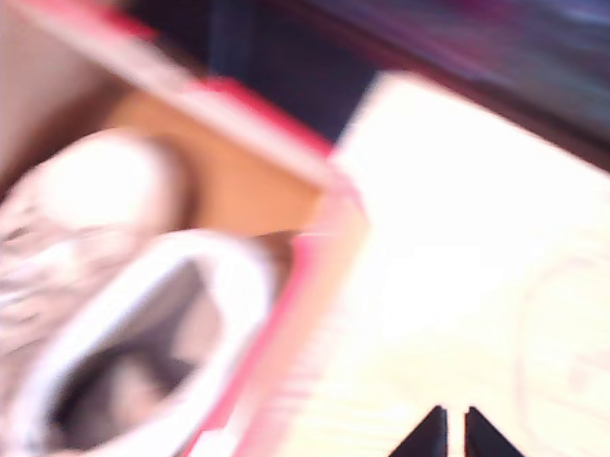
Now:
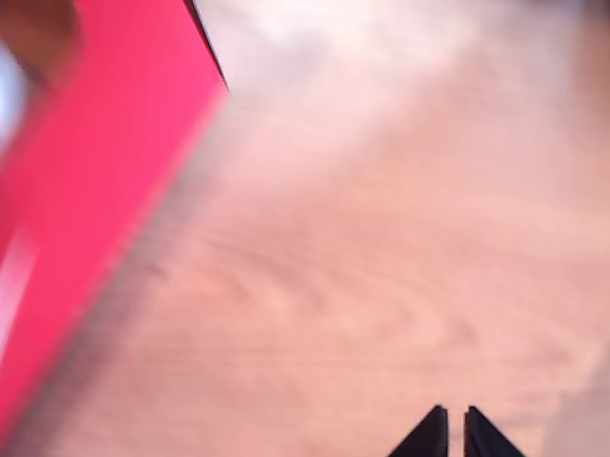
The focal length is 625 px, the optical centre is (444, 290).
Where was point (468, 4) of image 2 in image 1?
[575, 167]
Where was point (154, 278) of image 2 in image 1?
[316, 378]
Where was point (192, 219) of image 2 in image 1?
[344, 334]
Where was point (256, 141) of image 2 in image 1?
[394, 274]
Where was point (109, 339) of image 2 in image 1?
[284, 420]
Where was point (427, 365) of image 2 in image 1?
out of view
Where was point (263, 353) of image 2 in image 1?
[386, 447]
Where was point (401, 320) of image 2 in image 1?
hidden
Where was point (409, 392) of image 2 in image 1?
out of view
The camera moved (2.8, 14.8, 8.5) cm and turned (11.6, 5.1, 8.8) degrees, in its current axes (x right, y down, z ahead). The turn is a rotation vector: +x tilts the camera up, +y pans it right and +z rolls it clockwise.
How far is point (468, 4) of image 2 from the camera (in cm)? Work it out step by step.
Match in image 1: (575, 167)
Lens distortion: small
Corrected for the turn = (575, 167) rotated by (-11.6, -5.1, -8.8) degrees = (506, 282)
Shift in y = 282 - 4 = 278 px
Pixels from centre = 282 - 290 = -8 px
Depth = (focal length · move down - pixels from centre · move ahead) / shift = (625 · 14.8 - (-8) · 8.5) / 278 = (9250 - (-68)) / 278 = 9318 / 278 = 33.5 cm
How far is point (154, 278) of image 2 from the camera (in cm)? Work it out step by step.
Match in image 1: (316, 378)
Lens distortion: small
Corrected for the turn = (316, 378) rotated by (-11.6, -5.1, -8.8) degrees = (275, 541)
Shift in y = 541 - 278 = 263 px
Pixels from centre = 541 - 290 = 251 px
Depth = (focal length · move down - pixels from centre · move ahead) / shift = (625 · 14.8 - 251 · 8.5) / 263 = (9250 - 2133.5) / 263 = 7116.5 / 263 = 27.1 cm
